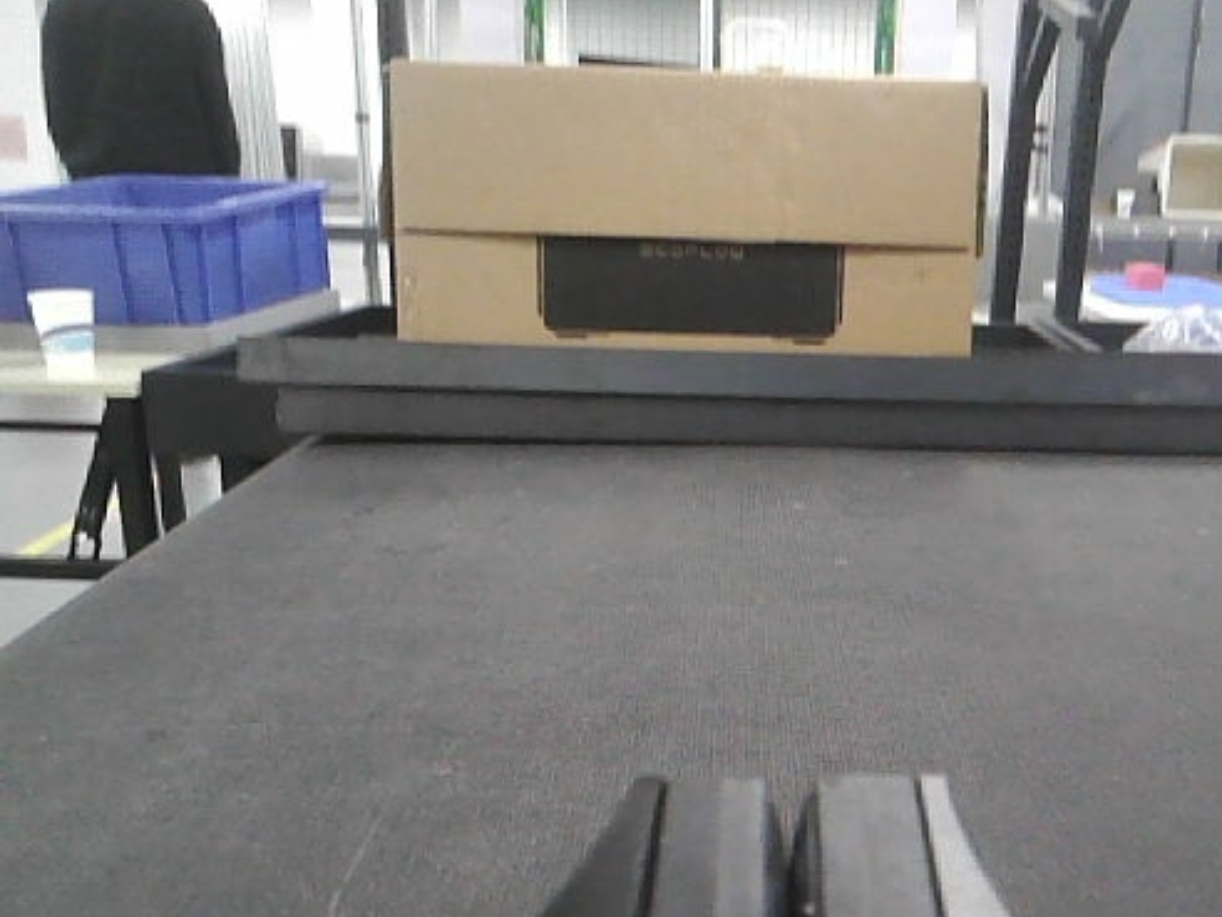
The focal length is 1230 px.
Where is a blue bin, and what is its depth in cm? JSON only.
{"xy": [162, 242], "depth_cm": 147.2}
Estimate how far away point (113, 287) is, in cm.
148.4
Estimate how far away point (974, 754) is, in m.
0.500
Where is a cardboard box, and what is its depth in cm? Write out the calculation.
Pixel: (684, 205)
Opposite edges: (396, 200), (982, 220)
Size in the image = sqrt((982 - 396)^2 + (220 - 200)^2) = 586 px
Physical size: about 45.8 cm
Distance = focal length * physical size / size in the image = 1230 * 45.8 / 586 = 96.1 cm
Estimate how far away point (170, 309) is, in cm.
149.4
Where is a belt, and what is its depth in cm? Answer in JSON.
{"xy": [1118, 615], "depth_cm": 65.3}
